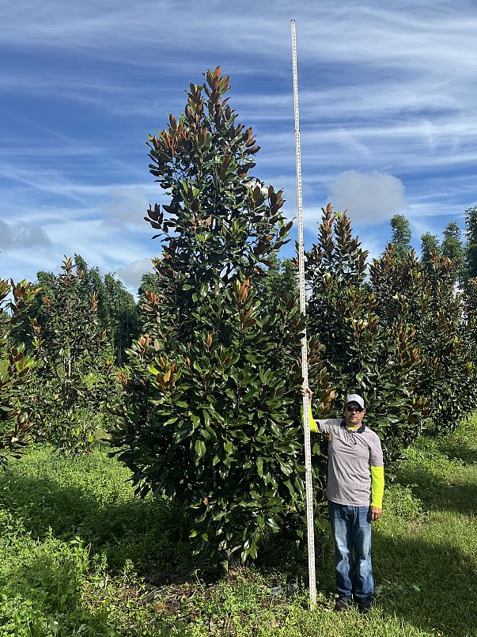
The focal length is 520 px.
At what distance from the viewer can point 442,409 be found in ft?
42.1

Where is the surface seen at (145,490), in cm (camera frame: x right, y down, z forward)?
(-91, 168, 514)

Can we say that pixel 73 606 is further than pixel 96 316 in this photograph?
No

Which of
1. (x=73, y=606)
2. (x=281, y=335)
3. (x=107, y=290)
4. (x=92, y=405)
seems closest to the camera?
(x=73, y=606)

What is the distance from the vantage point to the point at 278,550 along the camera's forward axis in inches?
238

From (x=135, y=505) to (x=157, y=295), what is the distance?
287 cm

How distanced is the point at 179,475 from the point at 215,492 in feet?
1.30

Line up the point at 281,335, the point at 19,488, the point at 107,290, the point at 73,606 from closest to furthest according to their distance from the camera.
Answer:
1. the point at 73,606
2. the point at 281,335
3. the point at 19,488
4. the point at 107,290

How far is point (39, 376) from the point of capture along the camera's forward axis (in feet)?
38.7

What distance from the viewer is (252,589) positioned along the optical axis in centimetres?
508

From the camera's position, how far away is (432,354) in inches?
497

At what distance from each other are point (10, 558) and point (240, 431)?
2.83 meters

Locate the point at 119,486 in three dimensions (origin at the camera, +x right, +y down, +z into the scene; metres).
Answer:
(-1.91, 2.69, 8.46)

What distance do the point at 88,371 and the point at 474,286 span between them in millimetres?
16686

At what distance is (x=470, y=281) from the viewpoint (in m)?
22.5

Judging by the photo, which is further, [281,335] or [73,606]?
[281,335]

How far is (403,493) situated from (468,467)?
10.4ft

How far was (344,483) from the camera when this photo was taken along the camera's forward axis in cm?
492

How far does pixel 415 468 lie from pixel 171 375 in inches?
289

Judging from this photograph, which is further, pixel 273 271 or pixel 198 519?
pixel 273 271

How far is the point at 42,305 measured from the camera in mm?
12173

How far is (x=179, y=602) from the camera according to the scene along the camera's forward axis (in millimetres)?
5002

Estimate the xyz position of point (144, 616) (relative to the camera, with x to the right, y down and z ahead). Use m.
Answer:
(-0.82, 2.61, 4.63)
